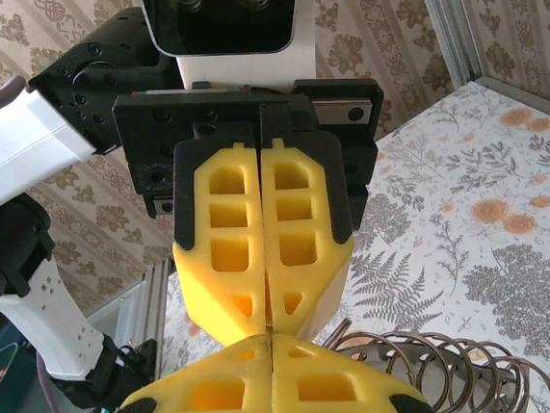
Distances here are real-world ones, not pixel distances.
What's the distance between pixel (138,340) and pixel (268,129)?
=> Roughly 69.4 centimeters.
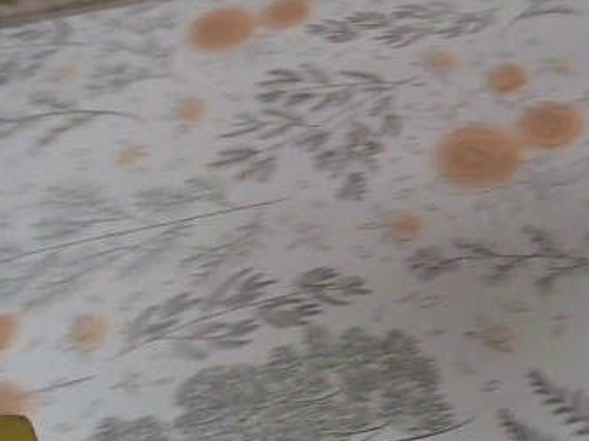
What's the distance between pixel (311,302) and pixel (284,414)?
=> Roughly 4.8 centimeters.
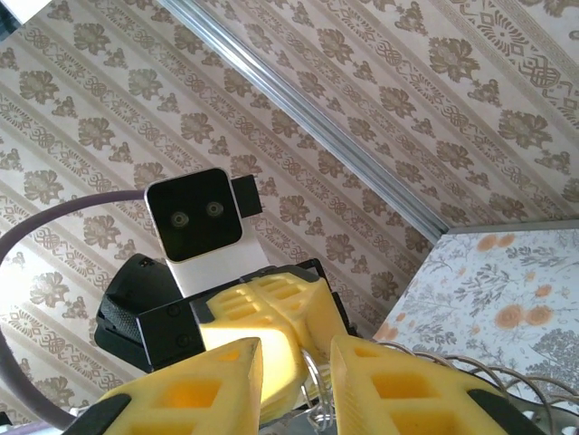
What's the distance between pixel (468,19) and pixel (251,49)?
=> Roughly 46.8 centimeters.
